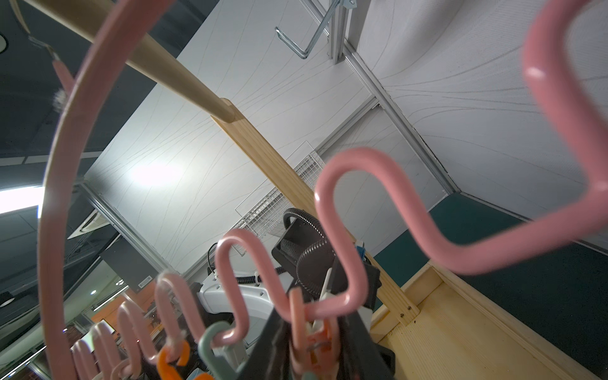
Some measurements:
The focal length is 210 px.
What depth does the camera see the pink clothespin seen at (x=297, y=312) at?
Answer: The pink clothespin seen at (x=297, y=312) lies at roughly 7.0 centimetres from the camera.
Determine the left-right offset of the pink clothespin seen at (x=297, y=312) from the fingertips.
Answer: With respect to the gripper tips, the lateral displacement of the pink clothespin seen at (x=297, y=312) is 0.5 centimetres left.
